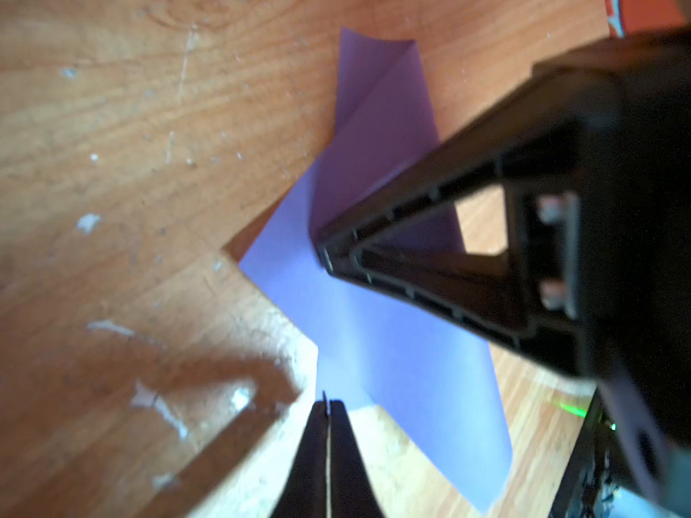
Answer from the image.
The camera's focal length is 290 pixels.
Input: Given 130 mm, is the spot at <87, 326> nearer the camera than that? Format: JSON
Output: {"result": true}
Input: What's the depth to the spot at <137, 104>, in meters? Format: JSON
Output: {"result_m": 0.07}
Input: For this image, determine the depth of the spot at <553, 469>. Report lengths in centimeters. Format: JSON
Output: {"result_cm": 25}
